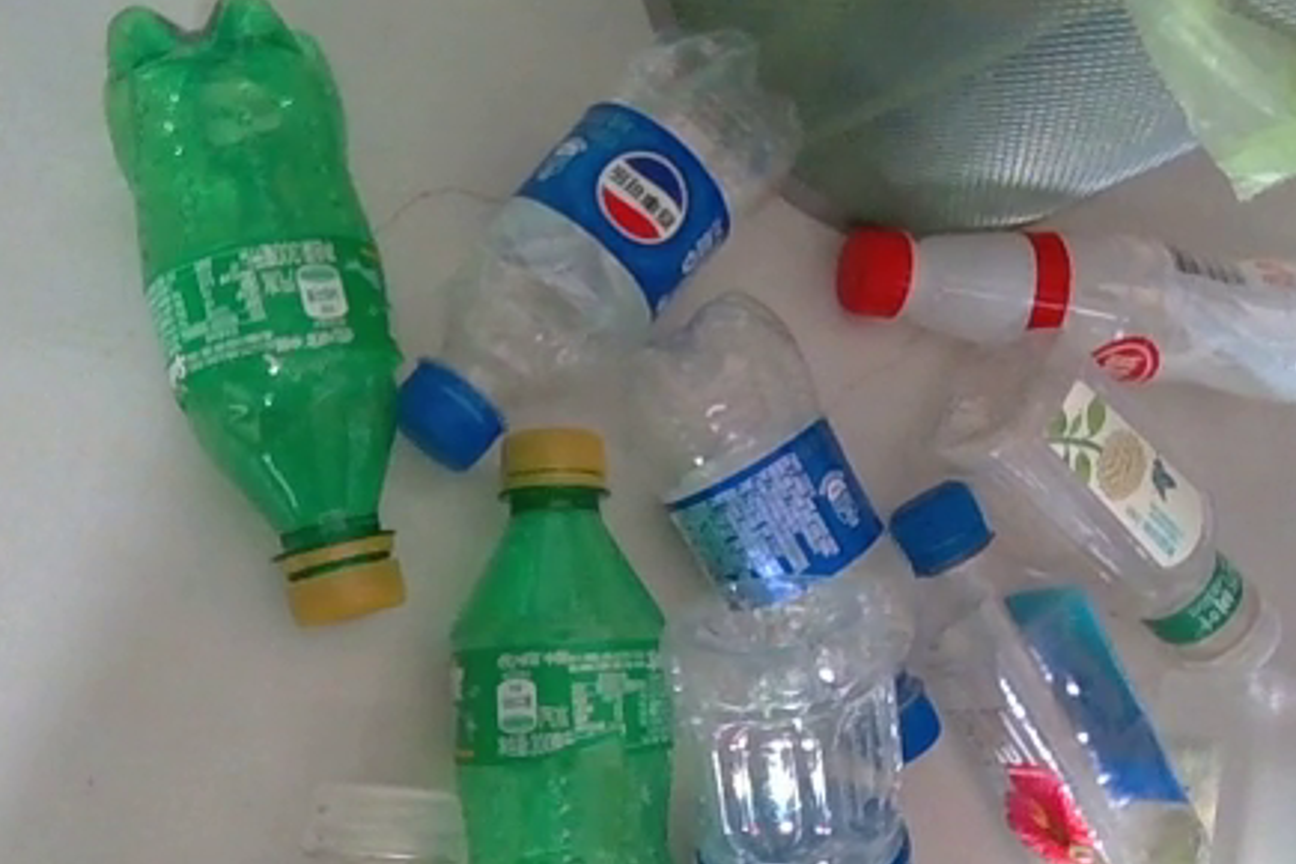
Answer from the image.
**Question:** Is the green plastic bottle at pixel (221, 111)'s width bigger than 0.1 m? (Y/N)
**Answer:** N.

**Question:** Can you tell how far the green plastic bottle at pixel (221, 111) is from the camera?
**Answer:** I'd estimate 0.288 m.

**Question:** Give an estimate of the overall length of the green plastic bottle at pixel (221, 111).
**Answer:** Around 0.152 m long.

